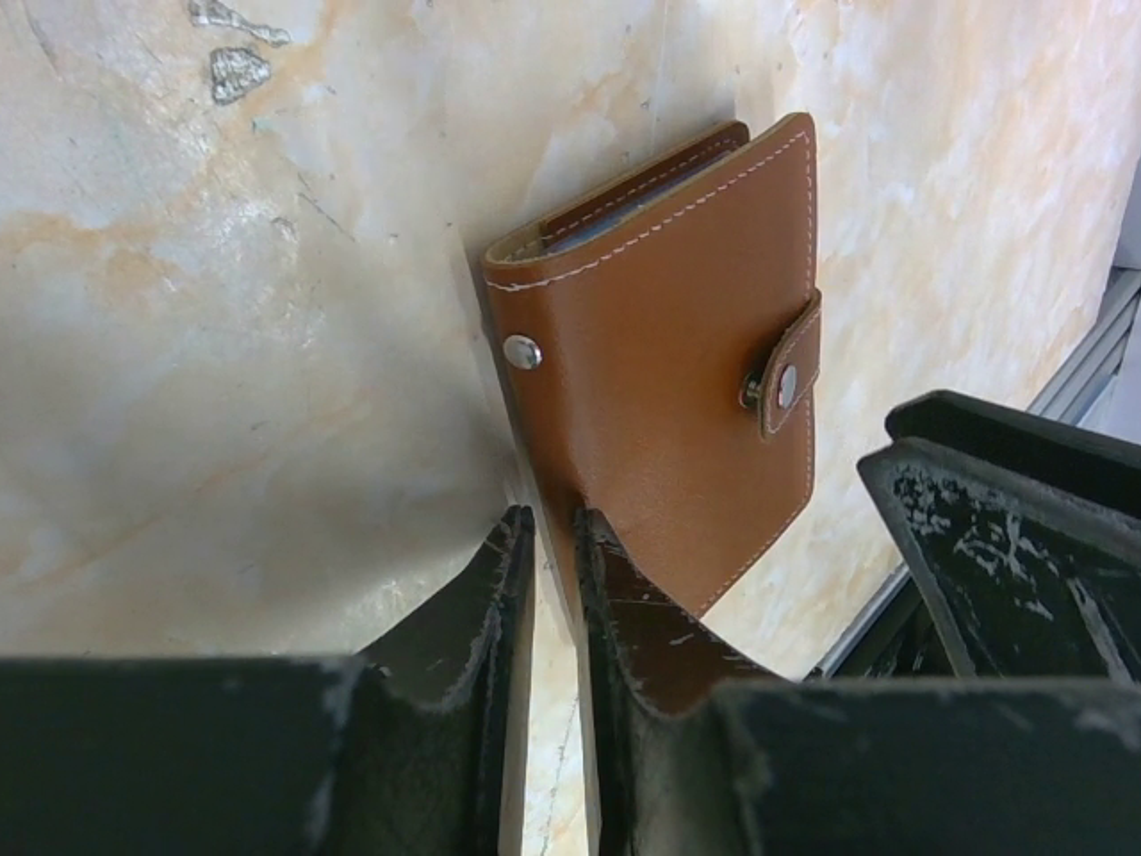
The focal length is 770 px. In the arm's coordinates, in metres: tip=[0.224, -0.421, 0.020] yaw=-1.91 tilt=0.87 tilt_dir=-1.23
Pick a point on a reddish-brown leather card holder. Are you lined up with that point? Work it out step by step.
Reddish-brown leather card holder: pixel (653, 295)
Going straight down, the gripper lands at: (552, 527)
Gap right in the image: about 0.015 m
Gap up in the image: about 0.045 m
Image right, in the arm's axes = (cos(yaw), sin(yaw)) = (cos(-1.91), sin(-1.91)) = (-0.333, -0.943)
Image up, in the arm's axes = (-sin(yaw), cos(yaw)) = (0.943, -0.333)
Move = gap right * image right + gap up * image up = 0.015 * (-0.333, -0.943) + 0.045 * (0.943, -0.333) = (0.037, -0.029) m
Target = tip + move = (0.224, -0.421) + (0.037, -0.029) = (0.261, -0.450) m
Length of the move = sqrt(0.037^2 + (-0.029)^2) = 0.047 m
Lined up (within 0.02 m)? 0.047 >= 0.02, so no
